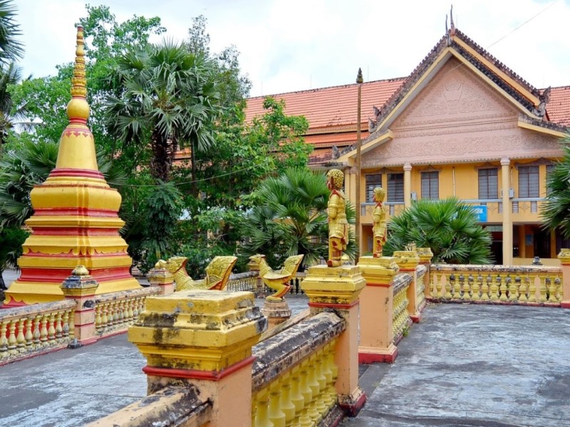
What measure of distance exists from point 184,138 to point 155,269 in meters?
6.38

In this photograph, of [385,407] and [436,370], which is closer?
[385,407]

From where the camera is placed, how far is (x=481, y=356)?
747 cm

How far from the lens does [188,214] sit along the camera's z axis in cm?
2103

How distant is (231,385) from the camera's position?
2600mm

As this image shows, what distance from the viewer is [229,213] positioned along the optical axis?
56.2ft

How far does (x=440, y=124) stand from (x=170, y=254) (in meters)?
12.9

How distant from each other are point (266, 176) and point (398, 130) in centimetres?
747

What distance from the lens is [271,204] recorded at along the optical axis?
1633cm

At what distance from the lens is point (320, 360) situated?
4.59 metres

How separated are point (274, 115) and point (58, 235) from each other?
9.61 meters

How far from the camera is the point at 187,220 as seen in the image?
19.7 meters

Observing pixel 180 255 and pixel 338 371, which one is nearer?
pixel 338 371

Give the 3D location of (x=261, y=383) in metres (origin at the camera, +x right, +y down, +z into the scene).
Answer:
(-0.13, 0.98, 3.19)

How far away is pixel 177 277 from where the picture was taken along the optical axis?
9727 mm

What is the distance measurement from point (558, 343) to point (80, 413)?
6.81 meters

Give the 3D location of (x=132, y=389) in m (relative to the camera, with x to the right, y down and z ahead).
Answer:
(-1.87, 2.16, 6.75)

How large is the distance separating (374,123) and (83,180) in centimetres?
1438

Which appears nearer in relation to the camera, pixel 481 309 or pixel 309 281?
pixel 309 281

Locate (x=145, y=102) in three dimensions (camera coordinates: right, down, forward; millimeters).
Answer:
(-4388, -3513, 17391)

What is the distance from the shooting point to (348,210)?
16.5 meters

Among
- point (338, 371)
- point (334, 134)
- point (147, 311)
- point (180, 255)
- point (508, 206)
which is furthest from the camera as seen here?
point (334, 134)

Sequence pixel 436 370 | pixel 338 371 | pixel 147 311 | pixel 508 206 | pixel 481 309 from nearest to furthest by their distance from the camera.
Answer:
1. pixel 147 311
2. pixel 338 371
3. pixel 436 370
4. pixel 481 309
5. pixel 508 206
